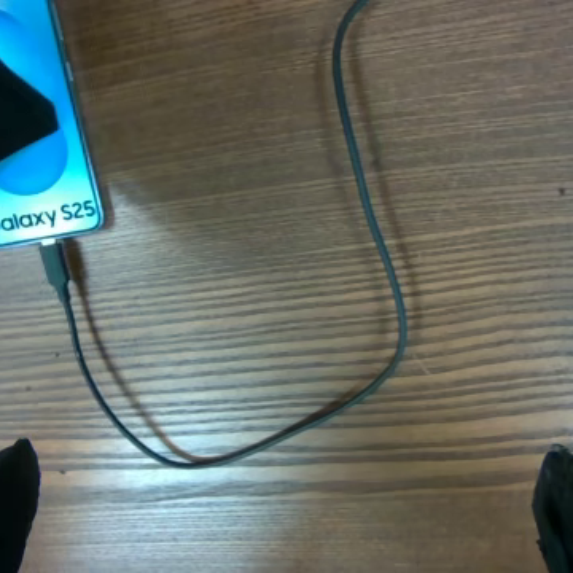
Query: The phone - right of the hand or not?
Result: No.
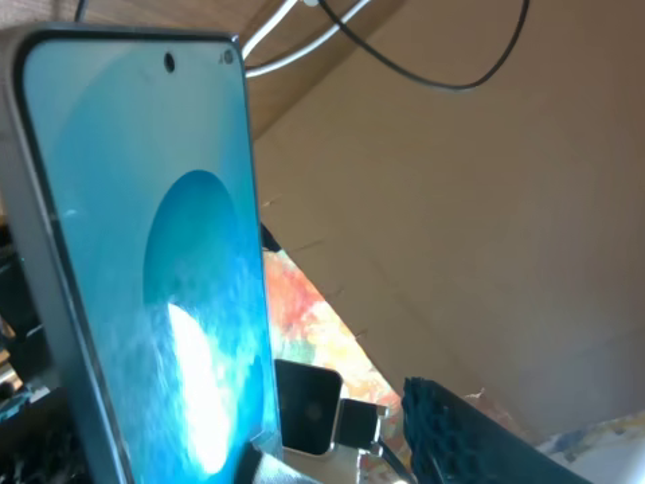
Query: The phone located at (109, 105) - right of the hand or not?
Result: No.
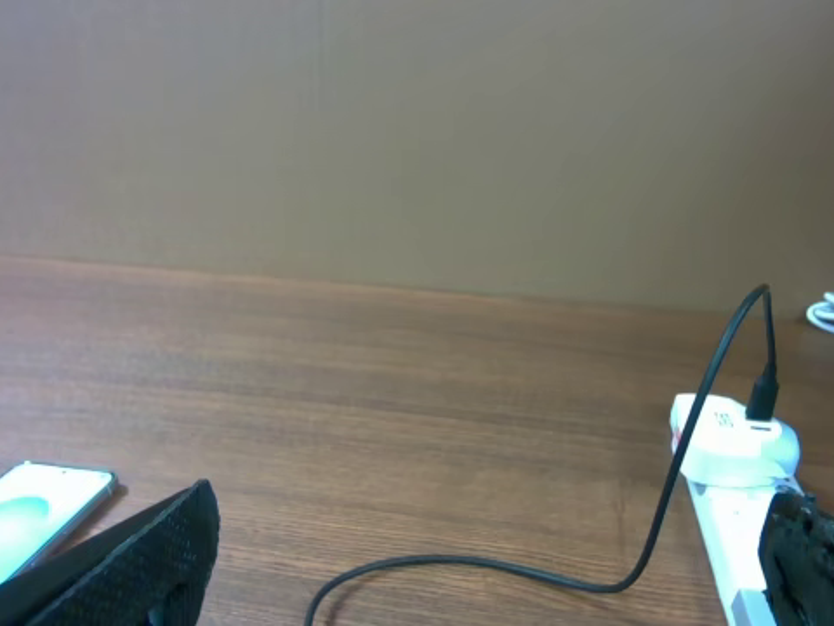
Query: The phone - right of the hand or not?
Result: No.
